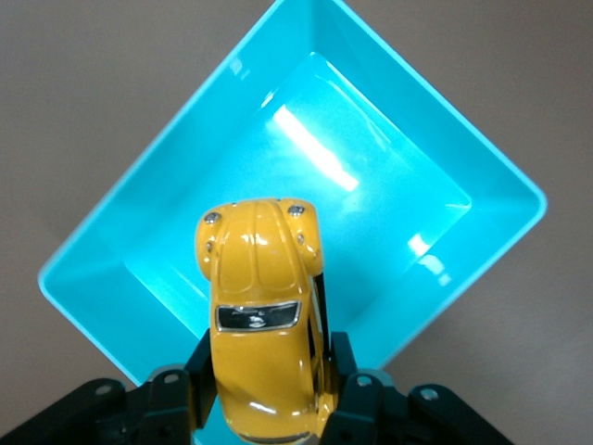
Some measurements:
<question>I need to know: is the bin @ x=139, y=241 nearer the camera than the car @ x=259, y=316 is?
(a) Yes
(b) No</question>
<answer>(b) No</answer>
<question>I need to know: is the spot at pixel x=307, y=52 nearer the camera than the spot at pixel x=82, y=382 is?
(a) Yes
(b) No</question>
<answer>(a) Yes</answer>
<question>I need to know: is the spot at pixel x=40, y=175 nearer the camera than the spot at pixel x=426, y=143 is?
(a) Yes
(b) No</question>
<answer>(b) No</answer>
